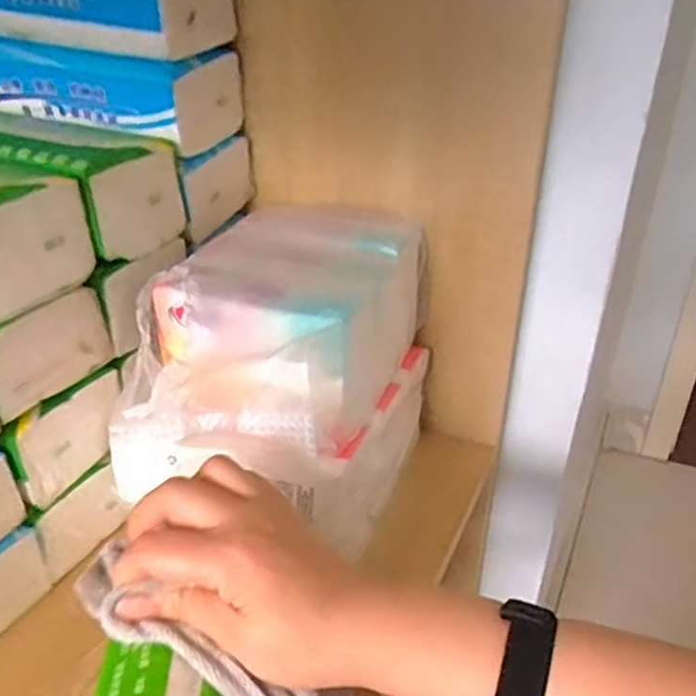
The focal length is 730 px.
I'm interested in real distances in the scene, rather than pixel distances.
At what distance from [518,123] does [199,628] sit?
1.272 ft

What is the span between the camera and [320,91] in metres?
0.563

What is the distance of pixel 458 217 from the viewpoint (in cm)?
55.3

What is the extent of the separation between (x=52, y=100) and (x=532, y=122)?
0.324 metres

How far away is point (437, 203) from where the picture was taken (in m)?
0.556

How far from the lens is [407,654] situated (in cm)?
30.9

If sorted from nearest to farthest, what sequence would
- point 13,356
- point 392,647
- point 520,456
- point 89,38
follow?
point 392,647 < point 13,356 < point 89,38 < point 520,456

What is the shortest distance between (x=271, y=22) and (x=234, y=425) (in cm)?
29.9

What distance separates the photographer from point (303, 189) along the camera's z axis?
591mm

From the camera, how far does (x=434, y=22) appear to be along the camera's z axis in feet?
1.717

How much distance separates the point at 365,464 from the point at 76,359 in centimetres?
18.7

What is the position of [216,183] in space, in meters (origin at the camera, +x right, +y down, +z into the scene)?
(-0.093, -0.116, 0.576)

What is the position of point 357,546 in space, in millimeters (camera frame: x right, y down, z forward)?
(6, 127, 456)

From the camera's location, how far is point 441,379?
1.987 ft

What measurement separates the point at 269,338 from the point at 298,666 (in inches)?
7.79

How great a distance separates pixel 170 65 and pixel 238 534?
1.082 ft

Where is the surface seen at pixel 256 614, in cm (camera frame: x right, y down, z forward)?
(-4.0, 11.8, 31.5)

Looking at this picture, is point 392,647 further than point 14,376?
No

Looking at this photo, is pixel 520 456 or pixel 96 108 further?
pixel 520 456

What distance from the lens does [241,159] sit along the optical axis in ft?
1.952

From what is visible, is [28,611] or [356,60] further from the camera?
[356,60]

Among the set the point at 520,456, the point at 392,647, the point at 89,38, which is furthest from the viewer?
the point at 520,456

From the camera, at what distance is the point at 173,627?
0.331 metres
